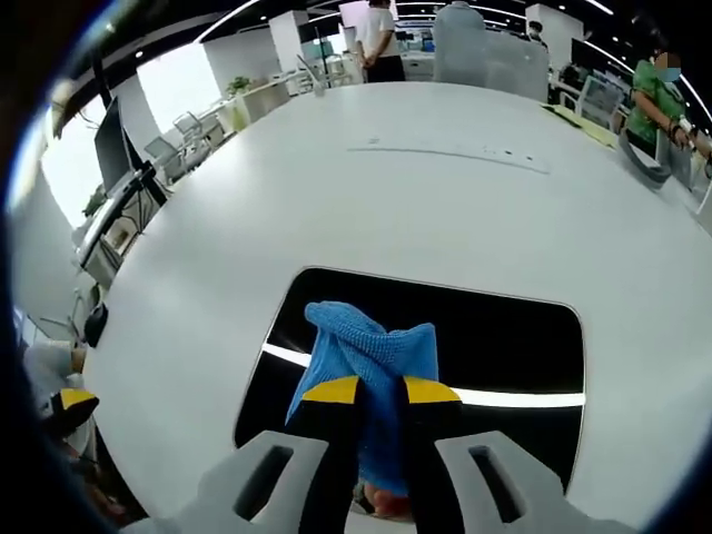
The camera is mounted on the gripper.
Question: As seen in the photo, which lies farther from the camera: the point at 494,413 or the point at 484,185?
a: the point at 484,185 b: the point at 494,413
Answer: a

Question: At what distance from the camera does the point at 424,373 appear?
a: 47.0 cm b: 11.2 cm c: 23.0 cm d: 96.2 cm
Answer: b

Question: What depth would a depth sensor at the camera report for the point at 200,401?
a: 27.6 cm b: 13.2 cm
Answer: b

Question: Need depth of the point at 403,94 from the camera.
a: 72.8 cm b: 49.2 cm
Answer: b

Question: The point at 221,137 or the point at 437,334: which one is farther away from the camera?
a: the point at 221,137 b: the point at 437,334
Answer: a

